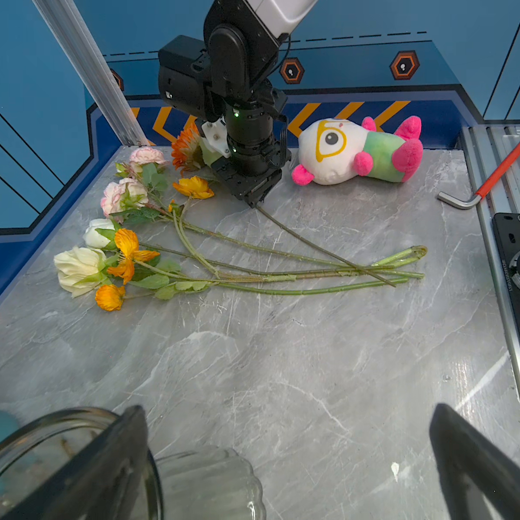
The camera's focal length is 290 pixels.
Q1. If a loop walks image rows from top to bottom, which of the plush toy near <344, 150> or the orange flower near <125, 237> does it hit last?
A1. the orange flower

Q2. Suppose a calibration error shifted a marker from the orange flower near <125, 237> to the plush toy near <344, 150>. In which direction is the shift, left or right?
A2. right

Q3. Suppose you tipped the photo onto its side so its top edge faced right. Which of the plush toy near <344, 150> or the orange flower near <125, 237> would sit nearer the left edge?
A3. the orange flower

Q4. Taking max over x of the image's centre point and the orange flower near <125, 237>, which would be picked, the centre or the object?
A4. the centre

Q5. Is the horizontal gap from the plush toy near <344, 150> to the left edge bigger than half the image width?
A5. yes

